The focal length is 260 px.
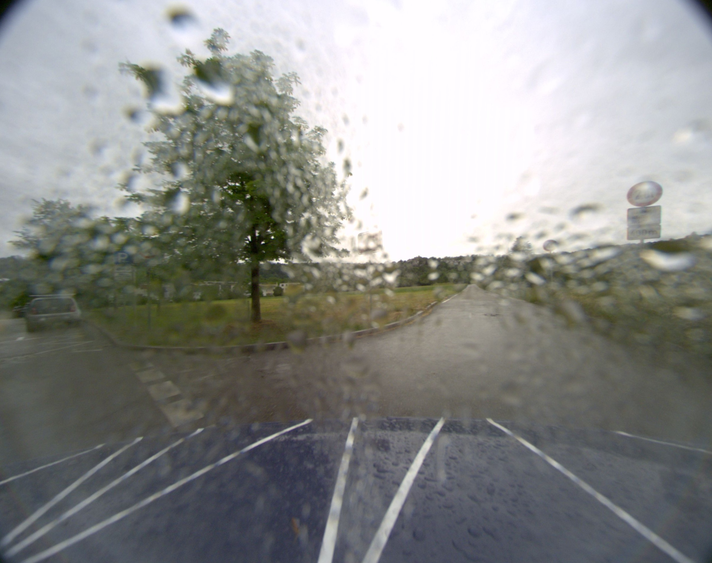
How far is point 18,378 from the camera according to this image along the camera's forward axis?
5.09 meters

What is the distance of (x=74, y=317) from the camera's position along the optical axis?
12.1 m

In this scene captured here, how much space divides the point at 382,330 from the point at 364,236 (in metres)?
2.95

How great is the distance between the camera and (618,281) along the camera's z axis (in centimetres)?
6607

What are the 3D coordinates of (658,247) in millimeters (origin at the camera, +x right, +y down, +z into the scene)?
(85253, -9470, 73225)

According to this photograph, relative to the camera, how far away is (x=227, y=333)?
7976 millimetres

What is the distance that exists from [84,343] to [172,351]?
477 cm

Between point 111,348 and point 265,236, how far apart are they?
5472 mm

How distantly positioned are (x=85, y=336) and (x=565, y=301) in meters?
18.8

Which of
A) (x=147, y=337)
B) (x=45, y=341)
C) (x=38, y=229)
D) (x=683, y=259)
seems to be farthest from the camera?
(x=683, y=259)

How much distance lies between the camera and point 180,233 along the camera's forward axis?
19.9 feet

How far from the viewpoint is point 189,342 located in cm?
745

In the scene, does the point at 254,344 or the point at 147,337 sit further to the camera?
the point at 147,337

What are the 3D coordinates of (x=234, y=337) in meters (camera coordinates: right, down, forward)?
(-3.61, 1.65, 7.68)

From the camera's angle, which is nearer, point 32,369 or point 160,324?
point 32,369

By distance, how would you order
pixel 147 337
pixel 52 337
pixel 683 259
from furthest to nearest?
pixel 683 259
pixel 52 337
pixel 147 337

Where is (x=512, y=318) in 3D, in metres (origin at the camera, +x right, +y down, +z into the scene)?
(4.90, 1.16, 8.13)

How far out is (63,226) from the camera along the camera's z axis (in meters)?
22.5

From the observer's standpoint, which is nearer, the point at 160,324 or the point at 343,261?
the point at 343,261

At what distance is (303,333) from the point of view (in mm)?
8319

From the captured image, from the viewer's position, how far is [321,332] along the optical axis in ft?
27.5

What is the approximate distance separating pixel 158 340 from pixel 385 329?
6813mm

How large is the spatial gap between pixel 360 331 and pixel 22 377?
7392mm
